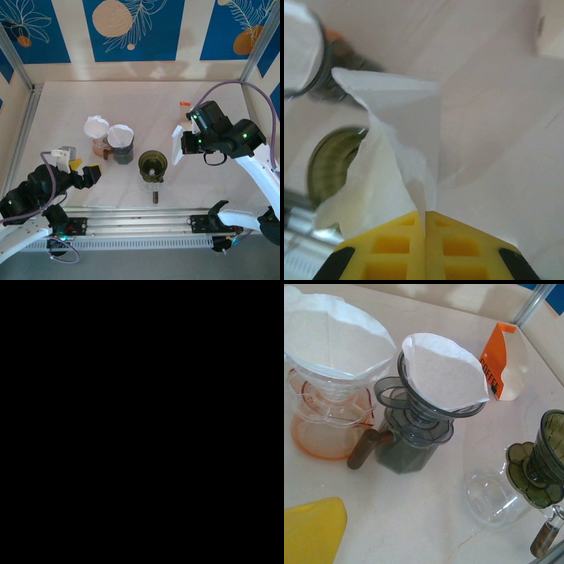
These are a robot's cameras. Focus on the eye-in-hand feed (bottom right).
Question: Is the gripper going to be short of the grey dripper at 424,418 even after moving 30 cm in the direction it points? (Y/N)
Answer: N

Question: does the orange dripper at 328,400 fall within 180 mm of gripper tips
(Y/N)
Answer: N

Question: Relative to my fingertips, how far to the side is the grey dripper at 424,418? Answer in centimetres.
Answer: left 3.9

